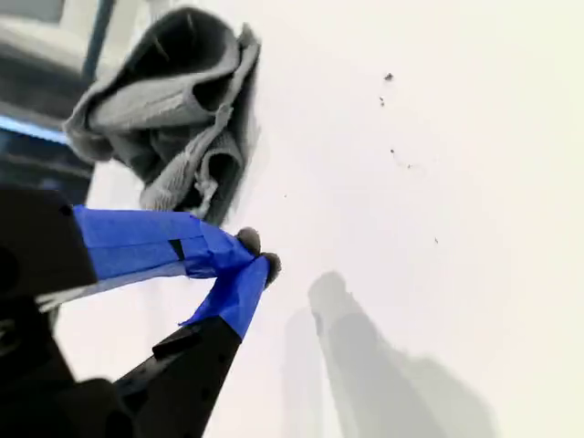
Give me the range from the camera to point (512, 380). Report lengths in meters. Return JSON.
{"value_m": 0.102}
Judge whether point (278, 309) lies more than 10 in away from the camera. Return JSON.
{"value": false}
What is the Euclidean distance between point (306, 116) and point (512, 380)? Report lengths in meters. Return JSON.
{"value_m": 0.149}
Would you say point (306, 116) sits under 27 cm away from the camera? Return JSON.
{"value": true}
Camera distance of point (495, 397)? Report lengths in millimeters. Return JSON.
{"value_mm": 104}
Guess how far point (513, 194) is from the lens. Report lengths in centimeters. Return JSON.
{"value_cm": 11.3}
